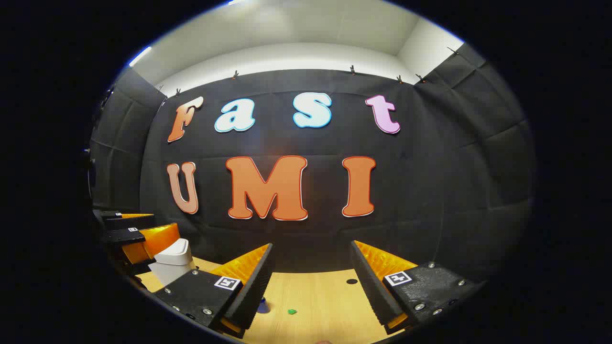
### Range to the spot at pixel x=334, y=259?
63.4 centimetres

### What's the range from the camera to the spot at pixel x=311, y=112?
68.4 centimetres

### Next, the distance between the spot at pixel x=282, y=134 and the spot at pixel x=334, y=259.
71.7 centimetres

